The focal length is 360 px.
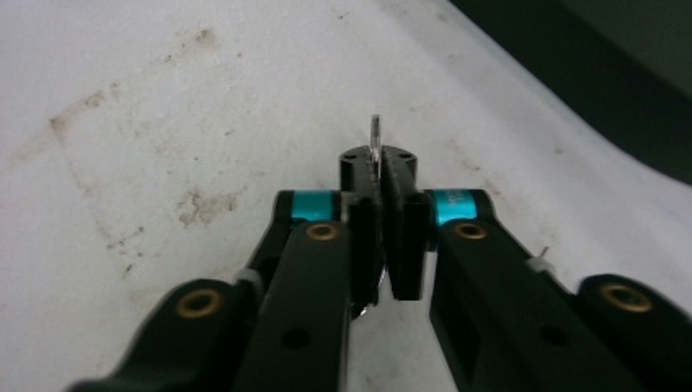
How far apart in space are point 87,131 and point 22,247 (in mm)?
48

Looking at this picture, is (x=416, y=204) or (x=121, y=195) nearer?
(x=416, y=204)

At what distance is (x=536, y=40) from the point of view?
4.88 inches

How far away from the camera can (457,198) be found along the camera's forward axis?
0.086m

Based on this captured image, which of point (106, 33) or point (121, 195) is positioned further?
point (106, 33)

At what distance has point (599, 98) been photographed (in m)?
0.117

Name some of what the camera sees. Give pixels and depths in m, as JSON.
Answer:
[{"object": "clip", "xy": [376, 136], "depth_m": 0.125}]

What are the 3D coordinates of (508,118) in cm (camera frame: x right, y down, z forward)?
(5.9, -2.8, 12.9)

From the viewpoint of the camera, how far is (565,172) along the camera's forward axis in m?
0.121

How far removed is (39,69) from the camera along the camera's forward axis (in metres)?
0.151

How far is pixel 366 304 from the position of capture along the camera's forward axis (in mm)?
105

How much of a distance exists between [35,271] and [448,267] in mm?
138

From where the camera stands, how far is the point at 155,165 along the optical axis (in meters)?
0.132

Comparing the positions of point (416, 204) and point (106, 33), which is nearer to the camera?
point (416, 204)

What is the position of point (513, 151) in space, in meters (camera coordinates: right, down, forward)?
(0.059, -0.016, 0.124)

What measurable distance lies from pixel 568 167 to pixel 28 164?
20.0 centimetres

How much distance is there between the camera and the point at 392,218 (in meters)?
0.090

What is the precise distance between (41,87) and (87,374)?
0.387ft
